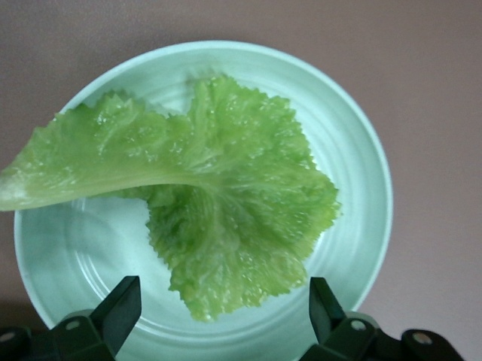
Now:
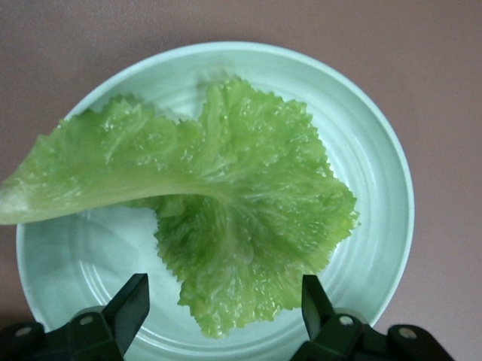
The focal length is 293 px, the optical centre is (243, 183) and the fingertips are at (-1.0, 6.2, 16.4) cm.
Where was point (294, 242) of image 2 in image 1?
[280, 232]
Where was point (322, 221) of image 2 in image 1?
[306, 212]
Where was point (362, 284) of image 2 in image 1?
[346, 272]
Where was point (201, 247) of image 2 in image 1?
[190, 235]
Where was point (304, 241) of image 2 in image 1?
[290, 230]
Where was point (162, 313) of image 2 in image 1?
[154, 301]
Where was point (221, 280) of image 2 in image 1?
[209, 266]
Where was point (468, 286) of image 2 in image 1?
[448, 274]
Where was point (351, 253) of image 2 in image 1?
[334, 242]
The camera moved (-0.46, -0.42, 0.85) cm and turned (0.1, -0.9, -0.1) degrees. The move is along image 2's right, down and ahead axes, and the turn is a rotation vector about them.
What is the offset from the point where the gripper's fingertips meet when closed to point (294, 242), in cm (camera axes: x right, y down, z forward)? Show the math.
Same point in image 1: (280, 232)
Lens distortion: small
Corrected for the turn = (280, 232) rotated by (-0.1, 0.9, 0.1) degrees = (285, 233)
Parallax in x = 285 - 294 = -9 px, too small to triangulate
Depth by eye: about 16.0 cm
Right of the camera = (x - centre x) * depth / focal length = (294 - 243) * 16.0 / 293 = 2.8 cm
Down from the camera = (y - centre y) * depth / focal length = (242 - 183) * 16.0 / 293 = 3.2 cm
From the fingertips = (right, down, depth) - fingertips = (2.8, 3.2, 16.0) - (-1.0, 6.2, 16.4) = (3.8, -3.0, -0.4) cm
If I closed now, would that point be between the fingertips? no
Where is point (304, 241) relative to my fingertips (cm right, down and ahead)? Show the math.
Same point in image 1: (290, 230)
Lens distortion: small, but there's too little parallax to triangulate reliably
Depth by eye: about 16.3 cm
Right of the camera = (x - centre x) * depth / focal length = (304 - 243) * 16.3 / 293 = 3.4 cm
Down from the camera = (y - centre y) * depth / focal length = (241 - 183) * 16.3 / 293 = 3.2 cm
From the fingertips = (right, down, depth) - fingertips = (3.4, 3.2, 16.3) - (-1.0, 6.2, 16.4) = (4.4, -3.0, -0.1) cm
If I closed now, would that point be between the fingertips? no
